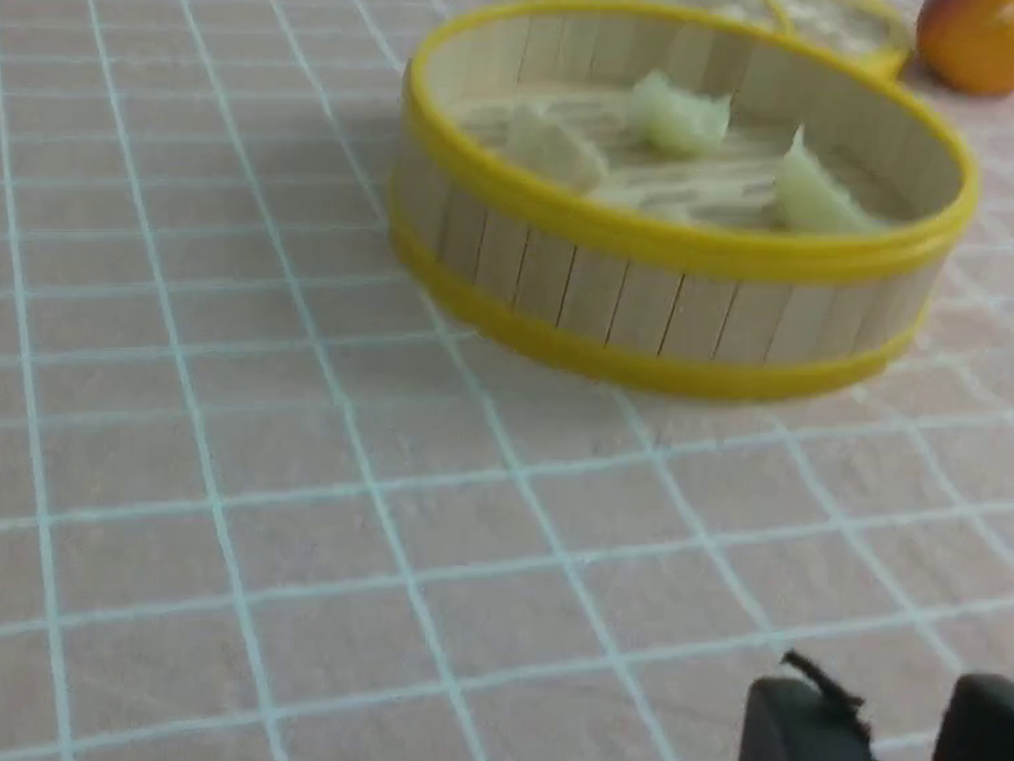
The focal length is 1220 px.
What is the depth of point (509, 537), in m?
0.36
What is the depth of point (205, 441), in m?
0.38
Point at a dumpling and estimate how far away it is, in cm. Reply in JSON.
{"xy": [678, 120], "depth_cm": 50.3}
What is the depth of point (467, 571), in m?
0.35
